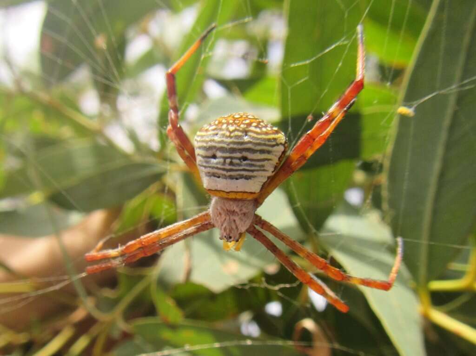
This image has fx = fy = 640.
* **the argiope kochi spider at <245, 184> width, estimated:** 4 cm
* **the argiope kochi spider at <245, 184> depth from viewpoint:** 8 cm
